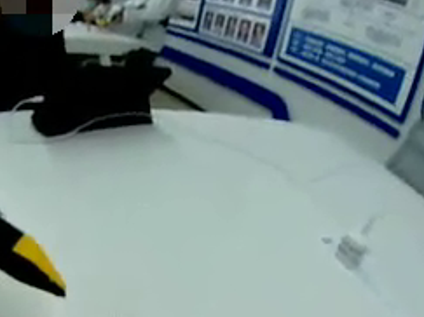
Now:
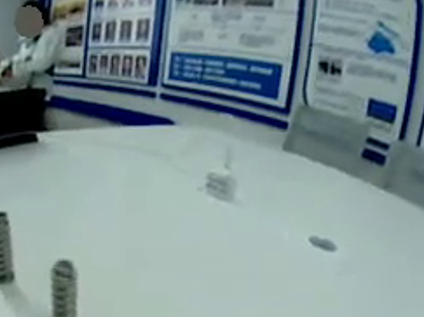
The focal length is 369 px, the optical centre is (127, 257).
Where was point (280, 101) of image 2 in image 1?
[396, 108]
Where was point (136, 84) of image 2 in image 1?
[251, 51]
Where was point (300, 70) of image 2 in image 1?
[423, 82]
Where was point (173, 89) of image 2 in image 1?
[289, 66]
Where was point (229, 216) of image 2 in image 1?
[354, 299]
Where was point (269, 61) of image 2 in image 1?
[393, 63]
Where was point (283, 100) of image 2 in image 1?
[400, 107]
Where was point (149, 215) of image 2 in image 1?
[274, 285]
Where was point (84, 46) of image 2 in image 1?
[201, 0]
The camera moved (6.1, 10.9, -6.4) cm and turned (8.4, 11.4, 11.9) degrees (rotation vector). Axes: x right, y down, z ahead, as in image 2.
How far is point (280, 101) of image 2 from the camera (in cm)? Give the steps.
Match in image 1: (396, 108)
Lens distortion: too large to triangulate
Estimated depth ≈ 204.6 cm
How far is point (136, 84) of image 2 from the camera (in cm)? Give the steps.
Match in image 1: (251, 51)
Lens distortion: too large to triangulate
Estimated depth ≈ 301.3 cm
